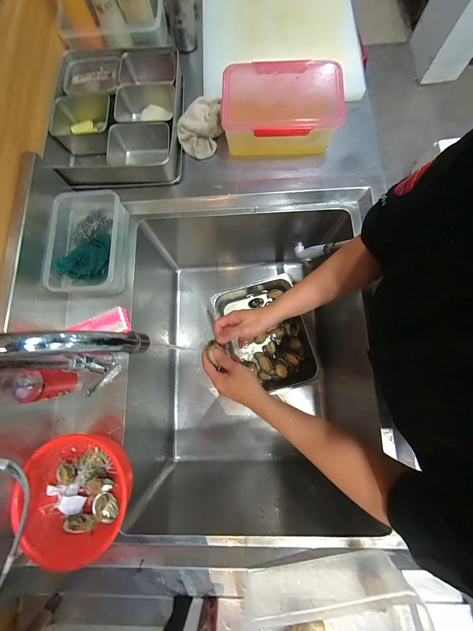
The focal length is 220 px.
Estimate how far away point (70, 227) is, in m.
0.462
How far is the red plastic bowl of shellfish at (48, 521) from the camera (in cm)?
37.8
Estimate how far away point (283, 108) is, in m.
0.461
